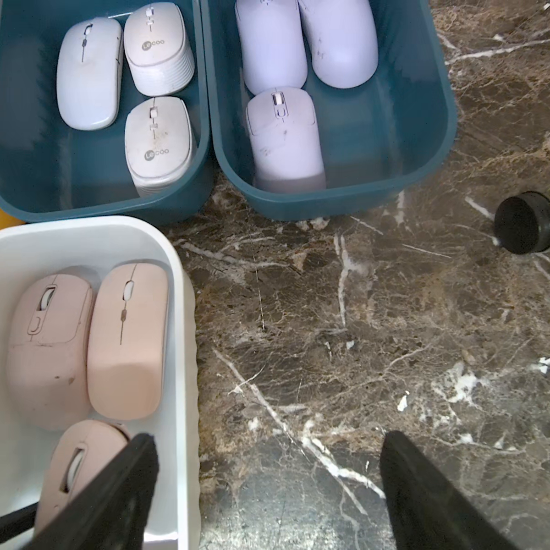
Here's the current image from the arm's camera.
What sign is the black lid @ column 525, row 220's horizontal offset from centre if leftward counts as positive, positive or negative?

Negative

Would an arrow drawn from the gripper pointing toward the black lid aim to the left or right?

Right

